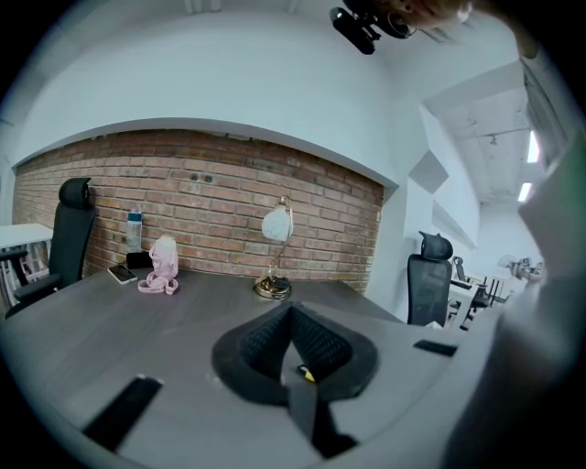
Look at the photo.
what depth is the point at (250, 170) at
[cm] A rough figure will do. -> Approximately 61 cm.
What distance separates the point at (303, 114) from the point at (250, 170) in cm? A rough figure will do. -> Approximately 36 cm.
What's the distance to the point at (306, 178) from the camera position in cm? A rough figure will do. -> Approximately 70 cm.
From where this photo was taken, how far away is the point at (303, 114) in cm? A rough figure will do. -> Approximately 52 cm.
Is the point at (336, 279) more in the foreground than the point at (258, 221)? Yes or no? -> No.
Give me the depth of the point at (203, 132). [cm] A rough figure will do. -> Approximately 52 cm.
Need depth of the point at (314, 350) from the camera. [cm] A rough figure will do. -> Approximately 7 cm.
